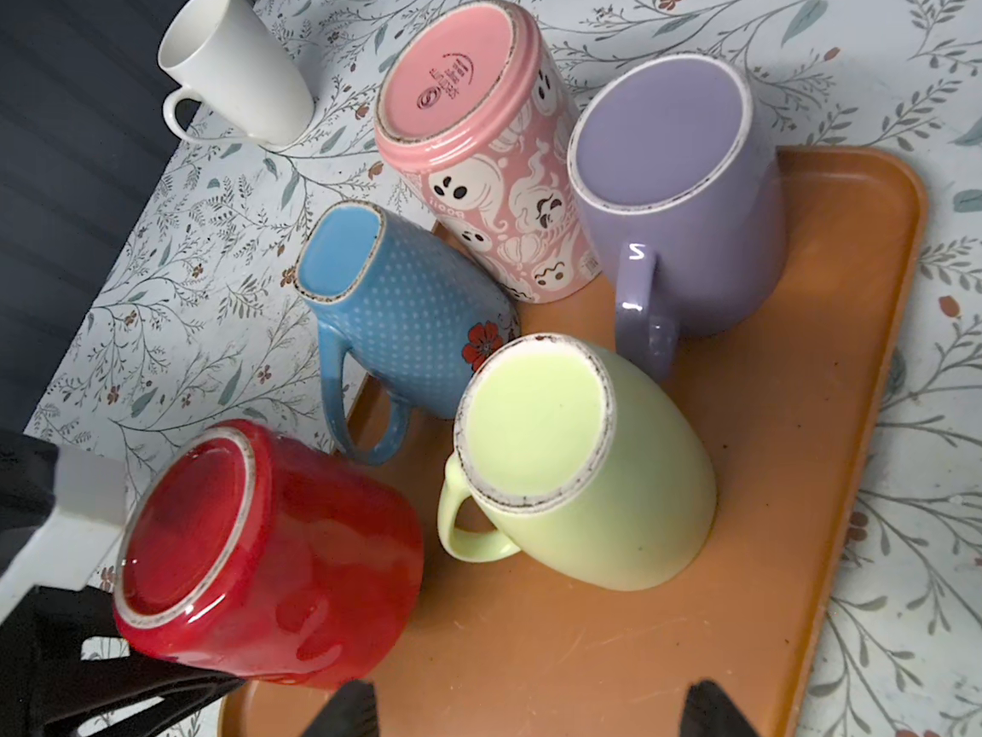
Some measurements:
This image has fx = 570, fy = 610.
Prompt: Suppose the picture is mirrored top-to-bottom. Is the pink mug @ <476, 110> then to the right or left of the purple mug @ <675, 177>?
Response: left

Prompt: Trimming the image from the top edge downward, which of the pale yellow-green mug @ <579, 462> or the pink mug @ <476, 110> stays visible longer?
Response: the pale yellow-green mug

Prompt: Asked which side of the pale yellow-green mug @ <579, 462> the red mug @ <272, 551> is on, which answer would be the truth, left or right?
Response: left

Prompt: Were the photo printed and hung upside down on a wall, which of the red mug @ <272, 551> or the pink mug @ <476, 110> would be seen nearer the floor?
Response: the pink mug

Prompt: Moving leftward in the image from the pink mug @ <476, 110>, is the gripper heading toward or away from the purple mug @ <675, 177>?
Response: away from

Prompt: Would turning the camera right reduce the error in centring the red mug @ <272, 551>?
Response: no

